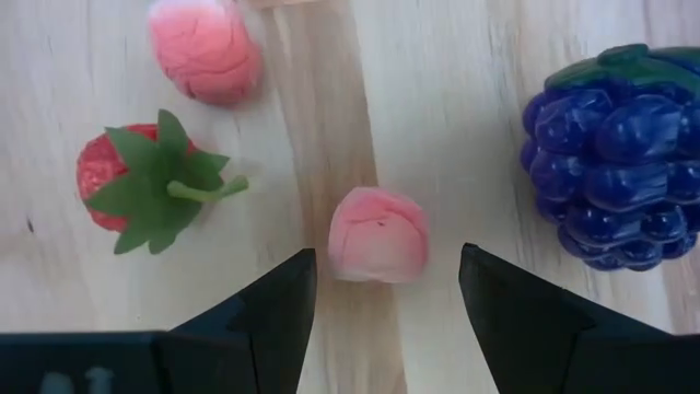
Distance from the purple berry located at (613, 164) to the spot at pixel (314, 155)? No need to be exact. Looks like 81 millimetres.
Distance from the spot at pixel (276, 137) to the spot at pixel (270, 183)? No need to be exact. Looks like 15 millimetres.
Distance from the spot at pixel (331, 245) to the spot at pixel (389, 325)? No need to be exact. Looks like 37 millimetres.
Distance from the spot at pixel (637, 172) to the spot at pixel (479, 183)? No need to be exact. Looks like 46 millimetres.
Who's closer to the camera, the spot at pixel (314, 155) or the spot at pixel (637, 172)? That's the spot at pixel (637, 172).
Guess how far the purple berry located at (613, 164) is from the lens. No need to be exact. Looks like 79 millimetres.
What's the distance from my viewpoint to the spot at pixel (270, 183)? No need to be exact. It's roughly 116 millimetres from the lens.
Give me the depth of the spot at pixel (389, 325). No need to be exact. 119 millimetres from the camera.
